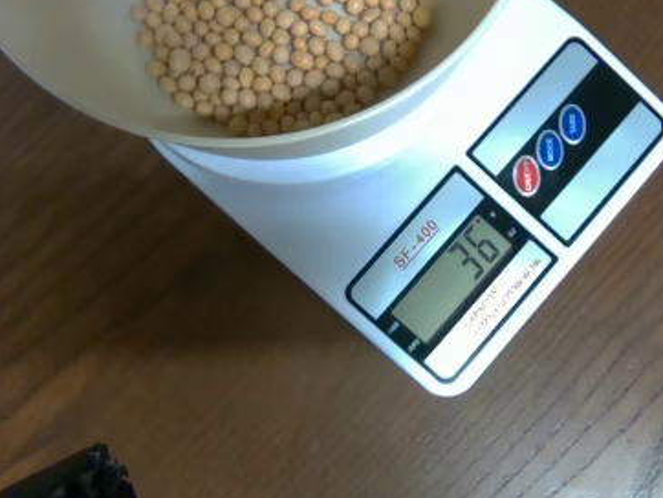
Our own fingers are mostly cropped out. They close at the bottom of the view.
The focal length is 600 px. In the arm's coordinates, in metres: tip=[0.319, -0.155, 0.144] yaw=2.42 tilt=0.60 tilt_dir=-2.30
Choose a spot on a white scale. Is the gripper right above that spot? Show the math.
White scale: at (434, 242)
Going straight down, the gripper lands at: (411, 413)
Error right in the picture ~ 0.009 m
Error up in the picture ~ 0.067 m
Picture right, in the arm's axes = (cos(yaw), sin(yaw)) = (cos(2.42), sin(2.42)) = (-0.751, 0.661)
Picture up, in the arm's axes = (-sin(yaw), cos(yaw)) = (-0.661, -0.751)
Move = error right * picture right + error up * picture up = 0.009 * (-0.751, 0.661) + 0.067 * (-0.661, -0.751) = (-0.051, -0.044) m
Target = tip + move = (0.319, -0.155) + (-0.051, -0.044) = (0.268, -0.199) m
Length of the move = sqrt((-0.051)**2 + (-0.044)**2) = 0.067 m
Lined up (within 0.02 m)? 0.067 >= 0.02, so no
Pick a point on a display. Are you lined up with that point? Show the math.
Display: at (475, 253)
Going straight down, the gripper lands at: (411, 413)
Error right in the picture ~ 0.025 m
Error up in the picture ~ 0.064 m
Picture right, in the arm's axes = (cos(yaw), sin(yaw)) = (cos(2.42), sin(2.42)) = (-0.751, 0.661)
Picture up, in the arm's axes = (-sin(yaw), cos(yaw)) = (-0.661, -0.751)
Move = error right * picture right + error up * picture up = 0.025 * (-0.751, 0.661) + 0.064 * (-0.661, -0.751) = (-0.061, -0.032) m
Target = tip + move = (0.319, -0.155) + (-0.061, -0.032) = (0.258, -0.187) m
Length of the move = sqrt((-0.061)**2 + (-0.032)**2) = 0.069 m
Lined up (within 0.02 m)? 0.069 >= 0.02, so no
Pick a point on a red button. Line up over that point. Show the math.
Red button: at (528, 176)
Going straight down, the gripper lands at: (411, 413)
Error right in the picture ~ 0.046 m
Error up in the picture ~ 0.096 m
Picture right, in the arm's axes = (cos(yaw), sin(yaw)) = (cos(2.42), sin(2.42)) = (-0.751, 0.661)
Picture up, in the arm's axes = (-sin(yaw), cos(yaw)) = (-0.661, -0.751)
Move = error right * picture right + error up * picture up = 0.046 * (-0.751, 0.661) + 0.096 * (-0.661, -0.751) = (-0.098, -0.042) m
Target = tip + move = (0.319, -0.155) + (-0.098, -0.042) = (0.221, -0.197) m
Length of the move = sqrt((-0.098)**2 + (-0.042)**2) = 0.107 m
Lined up to begin with (within 0.02 m)? 0.107 >= 0.02, so no
